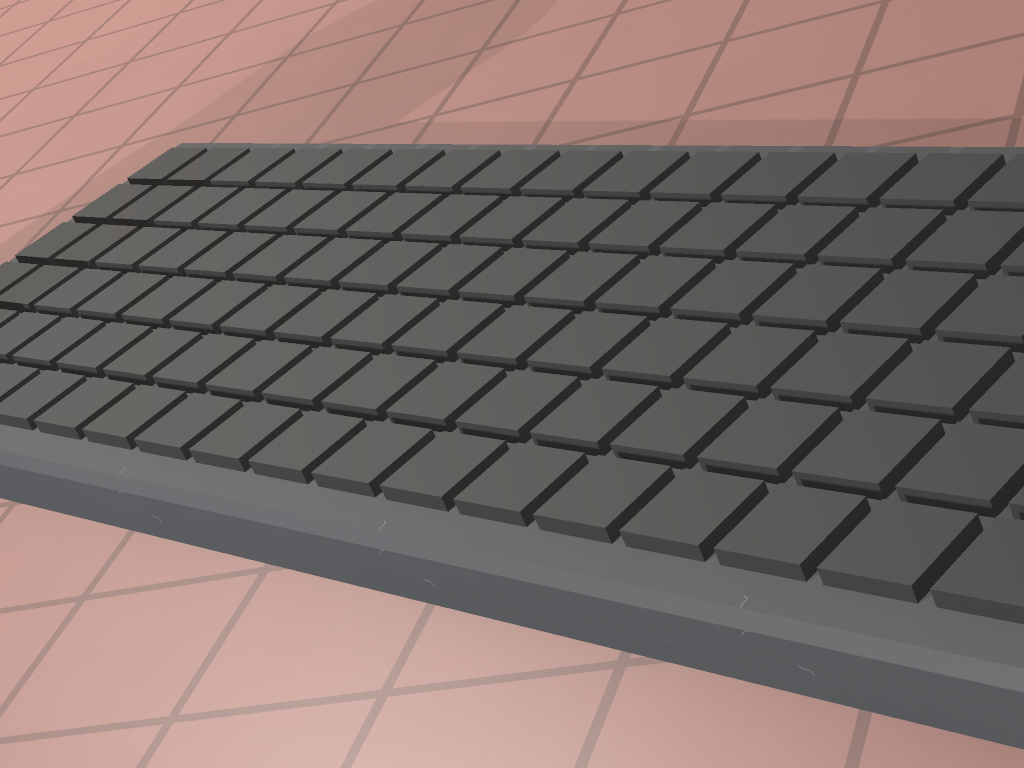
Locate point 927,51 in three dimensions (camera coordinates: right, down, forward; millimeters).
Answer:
(91, -73, 487)

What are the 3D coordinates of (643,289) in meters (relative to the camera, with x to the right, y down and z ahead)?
(0.023, -0.017, 0.396)

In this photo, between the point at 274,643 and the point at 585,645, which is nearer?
the point at 585,645

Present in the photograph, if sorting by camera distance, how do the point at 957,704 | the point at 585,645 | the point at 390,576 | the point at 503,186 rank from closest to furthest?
the point at 957,704, the point at 585,645, the point at 390,576, the point at 503,186

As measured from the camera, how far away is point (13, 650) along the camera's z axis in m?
0.408

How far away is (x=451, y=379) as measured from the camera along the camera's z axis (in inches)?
15.54

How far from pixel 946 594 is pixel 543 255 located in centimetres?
16.0

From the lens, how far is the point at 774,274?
1.251ft

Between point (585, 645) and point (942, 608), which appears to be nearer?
point (942, 608)

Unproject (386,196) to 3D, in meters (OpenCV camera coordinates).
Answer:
(-0.028, -0.041, 0.491)

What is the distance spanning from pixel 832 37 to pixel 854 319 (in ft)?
0.577

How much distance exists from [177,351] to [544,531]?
140 mm

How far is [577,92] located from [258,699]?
0.770 ft

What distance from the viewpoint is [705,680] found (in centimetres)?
31.7

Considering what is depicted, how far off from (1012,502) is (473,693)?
89 millimetres

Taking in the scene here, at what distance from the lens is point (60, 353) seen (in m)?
0.483

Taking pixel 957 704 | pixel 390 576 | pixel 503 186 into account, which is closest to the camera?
pixel 957 704

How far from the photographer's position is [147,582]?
411mm

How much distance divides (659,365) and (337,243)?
0.126m

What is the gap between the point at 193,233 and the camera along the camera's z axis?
1.695 feet

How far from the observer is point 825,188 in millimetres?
404

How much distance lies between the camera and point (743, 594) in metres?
0.306
